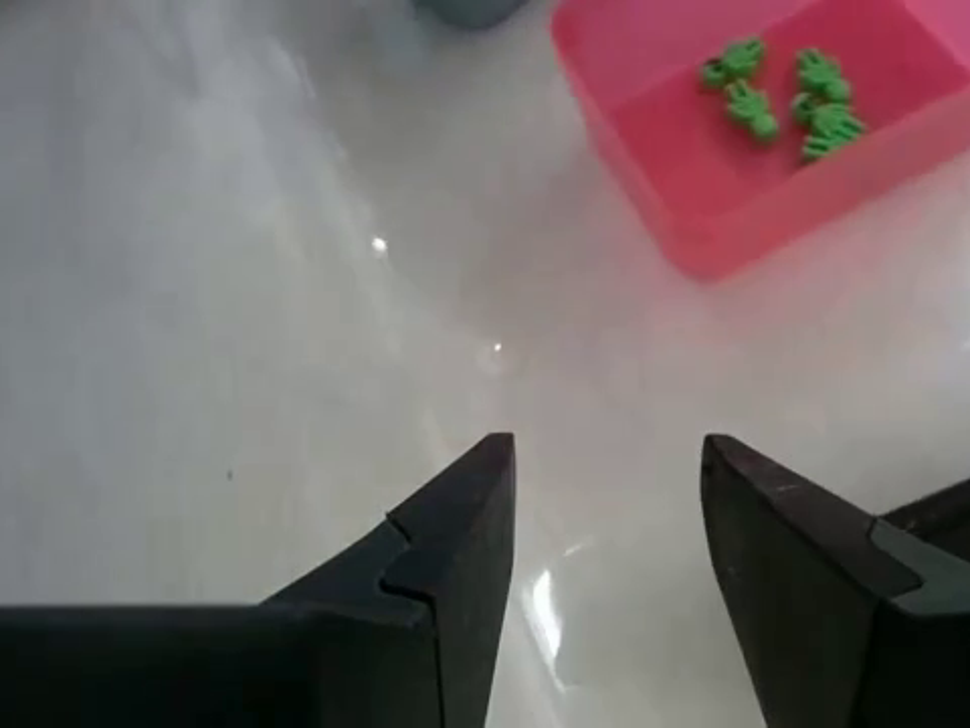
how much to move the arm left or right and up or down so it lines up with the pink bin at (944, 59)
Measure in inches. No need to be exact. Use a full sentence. To line the gripper up with the pink bin, it should move 7 inches right and 3 inches up.
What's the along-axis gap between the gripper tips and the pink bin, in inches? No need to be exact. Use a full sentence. Along the gripper's pointing direction, the pink bin lies ahead of the fingertips by 10 inches.
